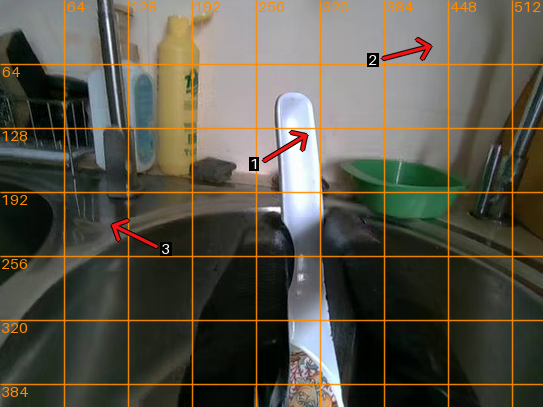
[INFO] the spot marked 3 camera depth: 319 millimetres
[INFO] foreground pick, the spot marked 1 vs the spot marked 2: the spot marked 1
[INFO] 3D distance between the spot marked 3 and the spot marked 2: 421 millimetres
